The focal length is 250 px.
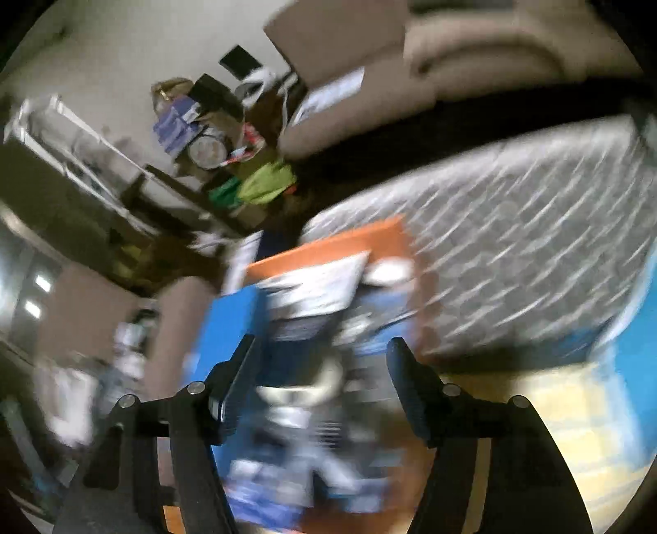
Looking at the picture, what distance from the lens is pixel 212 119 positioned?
3.959 ft

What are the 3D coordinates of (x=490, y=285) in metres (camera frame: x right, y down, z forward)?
(0.174, 0.012, 0.220)

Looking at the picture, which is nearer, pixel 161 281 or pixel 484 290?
pixel 484 290

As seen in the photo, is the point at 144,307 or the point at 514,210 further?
the point at 144,307

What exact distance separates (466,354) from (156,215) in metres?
1.559

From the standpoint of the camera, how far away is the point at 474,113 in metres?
0.589

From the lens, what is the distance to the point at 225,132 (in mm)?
1264

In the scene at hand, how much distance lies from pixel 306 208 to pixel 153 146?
1190 millimetres

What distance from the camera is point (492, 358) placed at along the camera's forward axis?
188 millimetres

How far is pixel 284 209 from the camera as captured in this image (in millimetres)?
1308

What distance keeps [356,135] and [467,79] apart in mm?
445

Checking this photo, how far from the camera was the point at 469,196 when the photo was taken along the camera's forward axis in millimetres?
278

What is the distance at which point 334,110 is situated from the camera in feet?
2.393

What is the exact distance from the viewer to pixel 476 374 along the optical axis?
0.192 metres

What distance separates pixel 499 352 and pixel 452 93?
2.498 feet

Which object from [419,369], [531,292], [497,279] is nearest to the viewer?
[419,369]

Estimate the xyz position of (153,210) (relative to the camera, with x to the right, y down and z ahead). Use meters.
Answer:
(-0.987, -0.369, 1.206)

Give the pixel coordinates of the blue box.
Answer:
(230,325)
